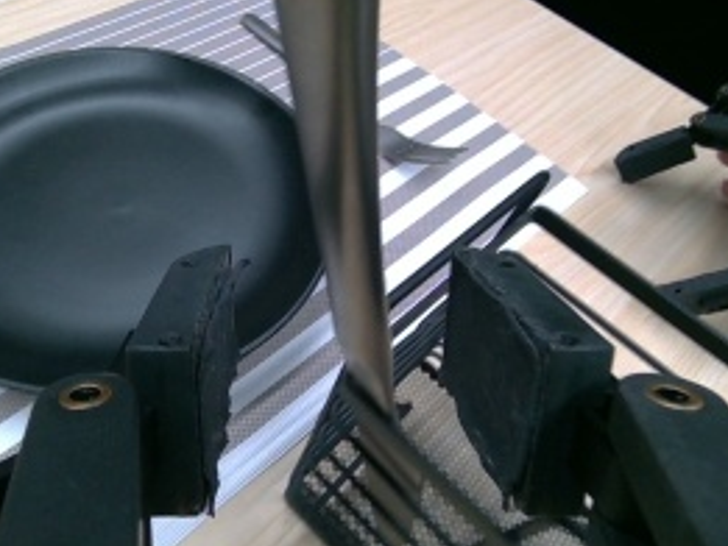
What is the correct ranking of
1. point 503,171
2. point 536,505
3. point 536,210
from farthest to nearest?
1. point 503,171
2. point 536,210
3. point 536,505

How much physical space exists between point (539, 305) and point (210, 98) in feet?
0.931

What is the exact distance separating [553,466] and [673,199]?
0.353 m

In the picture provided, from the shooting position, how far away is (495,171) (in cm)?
37.0

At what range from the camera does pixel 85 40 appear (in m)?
0.366

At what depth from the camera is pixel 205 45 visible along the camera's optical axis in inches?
15.13

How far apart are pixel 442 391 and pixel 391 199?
11.7 cm

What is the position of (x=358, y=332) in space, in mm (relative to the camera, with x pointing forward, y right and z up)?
(108, -1, -11)

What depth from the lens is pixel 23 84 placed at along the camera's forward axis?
0.300m

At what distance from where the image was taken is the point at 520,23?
471 mm

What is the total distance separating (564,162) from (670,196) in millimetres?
66

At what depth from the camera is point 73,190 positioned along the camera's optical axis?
28.9cm

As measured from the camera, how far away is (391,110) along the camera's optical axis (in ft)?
1.260

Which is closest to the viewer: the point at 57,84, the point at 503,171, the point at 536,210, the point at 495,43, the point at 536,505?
the point at 536,505

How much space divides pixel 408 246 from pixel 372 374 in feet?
0.694

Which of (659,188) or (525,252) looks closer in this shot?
(525,252)

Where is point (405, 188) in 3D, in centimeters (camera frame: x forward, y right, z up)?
(34.7, 2.3, 4.8)

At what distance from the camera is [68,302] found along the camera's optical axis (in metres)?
0.255

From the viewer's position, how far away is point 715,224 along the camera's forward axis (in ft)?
1.251

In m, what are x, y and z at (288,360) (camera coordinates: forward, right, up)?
(0.271, -0.034, -0.040)

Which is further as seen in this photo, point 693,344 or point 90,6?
point 90,6

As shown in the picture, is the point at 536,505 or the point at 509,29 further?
the point at 509,29

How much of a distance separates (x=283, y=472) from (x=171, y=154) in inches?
6.88
